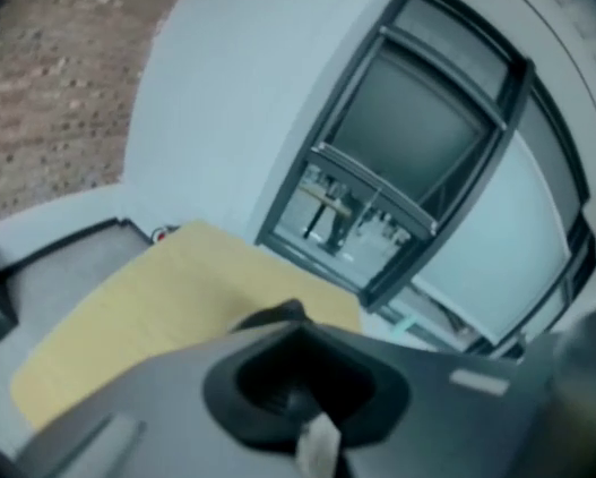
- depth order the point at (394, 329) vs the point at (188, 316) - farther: point at (394, 329)
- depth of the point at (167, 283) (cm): 29
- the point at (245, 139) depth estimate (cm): 63
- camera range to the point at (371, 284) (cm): 123
